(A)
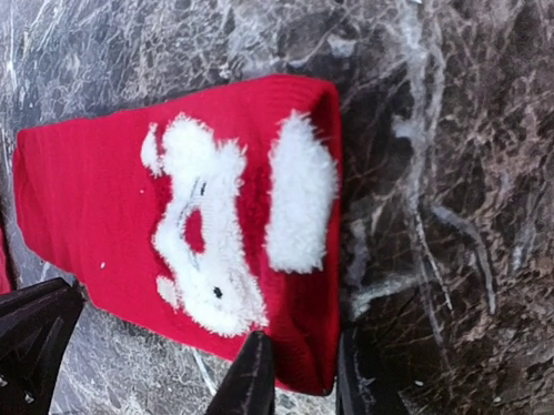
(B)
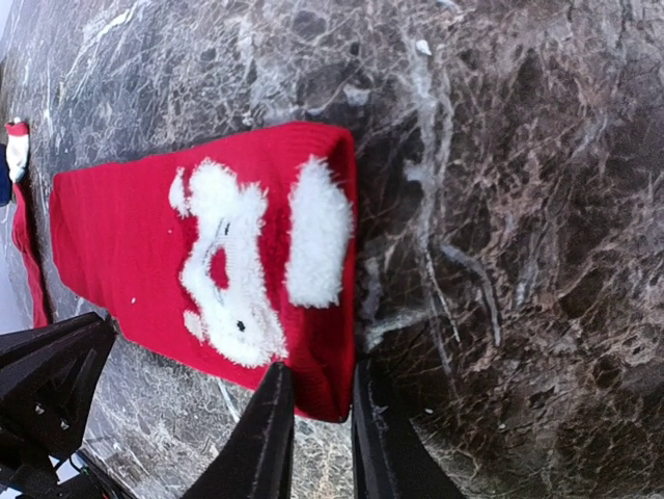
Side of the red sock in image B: left.
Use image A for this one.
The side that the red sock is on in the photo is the left.
